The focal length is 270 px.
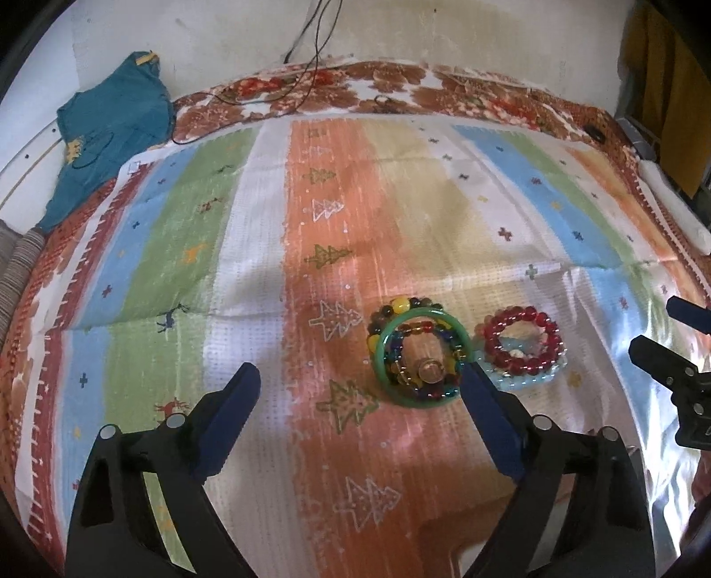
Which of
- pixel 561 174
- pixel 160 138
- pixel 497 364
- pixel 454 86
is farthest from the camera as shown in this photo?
pixel 454 86

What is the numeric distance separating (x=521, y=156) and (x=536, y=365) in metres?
0.427

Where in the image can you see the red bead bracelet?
(522, 340)

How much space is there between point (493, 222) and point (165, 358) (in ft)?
1.145

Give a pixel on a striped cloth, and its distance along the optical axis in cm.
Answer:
(249,249), 24.5 cm

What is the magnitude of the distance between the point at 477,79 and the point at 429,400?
2.864ft

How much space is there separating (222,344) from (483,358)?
0.199 metres

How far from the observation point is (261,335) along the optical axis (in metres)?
0.196

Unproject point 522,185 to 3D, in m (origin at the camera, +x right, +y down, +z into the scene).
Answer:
(0.243, -0.161, 0.333)

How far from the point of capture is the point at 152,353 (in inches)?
6.98

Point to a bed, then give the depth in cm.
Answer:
[276, 249], 24.6 cm

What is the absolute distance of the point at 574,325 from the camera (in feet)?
0.661

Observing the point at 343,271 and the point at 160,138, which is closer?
the point at 343,271

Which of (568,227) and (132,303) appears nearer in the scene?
(132,303)

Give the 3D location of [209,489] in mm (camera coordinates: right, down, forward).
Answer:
(-99, 130, 125)

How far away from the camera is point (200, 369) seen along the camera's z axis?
0.574ft

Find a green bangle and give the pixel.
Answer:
(420, 358)

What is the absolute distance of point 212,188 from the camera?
0.307 metres

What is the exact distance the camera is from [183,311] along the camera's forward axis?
0.199 m

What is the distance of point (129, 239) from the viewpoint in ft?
0.863

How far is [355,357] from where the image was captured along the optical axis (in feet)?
0.632
